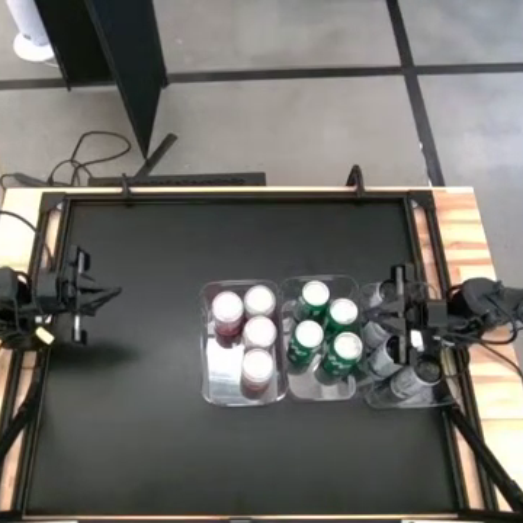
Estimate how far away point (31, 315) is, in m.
0.857
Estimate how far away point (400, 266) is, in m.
0.841
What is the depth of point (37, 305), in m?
0.841
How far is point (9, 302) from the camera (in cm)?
79.6
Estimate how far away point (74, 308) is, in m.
0.828
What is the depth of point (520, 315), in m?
0.915
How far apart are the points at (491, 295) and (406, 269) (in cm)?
14.1
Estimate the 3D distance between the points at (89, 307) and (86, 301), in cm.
2.7
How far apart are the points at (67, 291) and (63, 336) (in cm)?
9.1
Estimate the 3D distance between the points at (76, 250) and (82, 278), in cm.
5.6
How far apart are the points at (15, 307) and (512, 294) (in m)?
0.911
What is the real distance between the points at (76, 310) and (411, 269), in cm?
60.0
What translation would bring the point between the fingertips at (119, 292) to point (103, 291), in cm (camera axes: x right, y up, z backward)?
-2.8, 0.3, 0.3
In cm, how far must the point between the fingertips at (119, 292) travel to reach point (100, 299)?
3.6
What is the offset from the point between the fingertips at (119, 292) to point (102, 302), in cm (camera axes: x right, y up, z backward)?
-3.4, -1.9, -0.8
